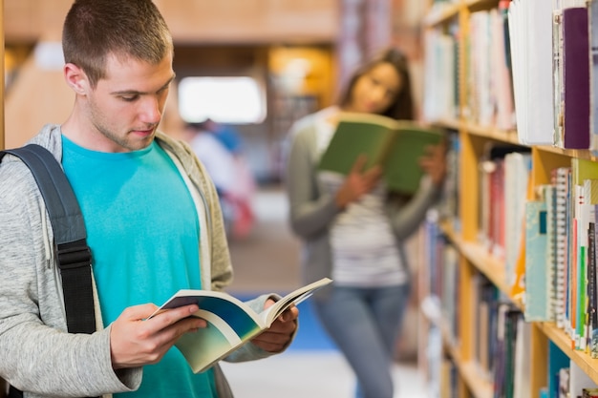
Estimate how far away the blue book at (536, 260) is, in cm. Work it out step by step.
Opposite edges: (536, 200), (535, 321)
Actual size: about 27.3 cm
Apparent size = sqrt((536 - 535)^2 + (321 - 200)^2) = 121 px
Focal length: about 950 px
Depth = focal length * actual size / apparent size = 950 * 27.3 / 121 = 214.3 cm
